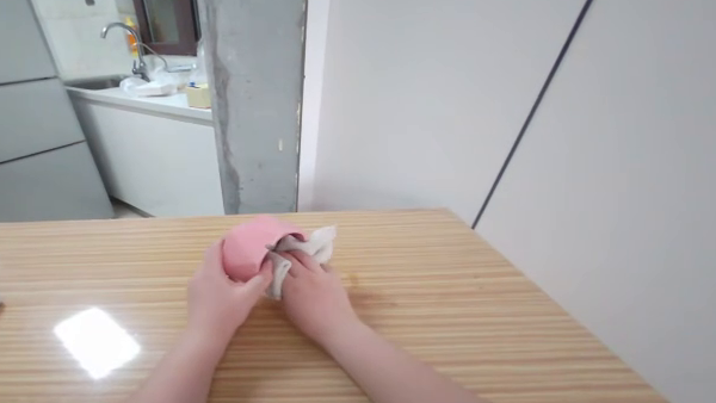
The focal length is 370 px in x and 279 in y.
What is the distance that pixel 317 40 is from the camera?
0.705m

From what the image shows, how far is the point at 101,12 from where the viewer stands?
5.631 feet

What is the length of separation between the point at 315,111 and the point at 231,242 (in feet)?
1.726

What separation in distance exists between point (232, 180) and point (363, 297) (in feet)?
2.100

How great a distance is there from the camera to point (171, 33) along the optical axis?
1.749m

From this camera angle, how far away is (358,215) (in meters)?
0.684

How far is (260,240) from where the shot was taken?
0.378 meters

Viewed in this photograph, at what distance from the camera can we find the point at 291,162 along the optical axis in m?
0.816

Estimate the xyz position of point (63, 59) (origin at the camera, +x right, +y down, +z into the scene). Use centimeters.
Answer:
(-185.5, -123.9, 200.5)

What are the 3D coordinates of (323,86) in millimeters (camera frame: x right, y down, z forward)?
(-68, -297, 750)

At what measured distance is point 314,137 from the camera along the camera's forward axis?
83.8cm

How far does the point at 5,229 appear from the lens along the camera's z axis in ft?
1.650

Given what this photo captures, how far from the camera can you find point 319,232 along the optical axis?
45.7 cm

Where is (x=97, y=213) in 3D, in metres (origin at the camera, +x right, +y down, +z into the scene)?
(-1.238, 0.072, 1.520)
